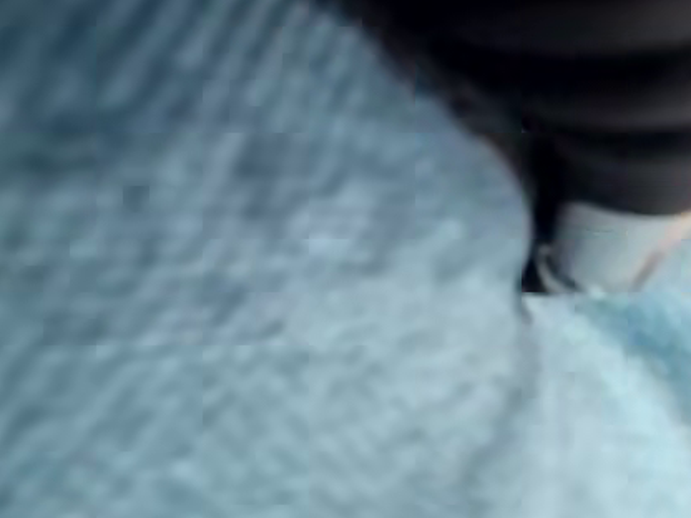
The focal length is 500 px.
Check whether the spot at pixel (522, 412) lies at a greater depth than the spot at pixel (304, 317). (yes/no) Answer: yes
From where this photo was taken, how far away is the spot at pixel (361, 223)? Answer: 8 cm
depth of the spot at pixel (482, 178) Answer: 9 cm
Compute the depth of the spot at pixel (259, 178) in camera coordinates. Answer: 6 cm
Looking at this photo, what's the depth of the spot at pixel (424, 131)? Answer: 8 cm
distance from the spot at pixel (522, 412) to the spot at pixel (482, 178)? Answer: 5 cm
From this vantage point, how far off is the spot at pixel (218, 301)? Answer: 6 cm
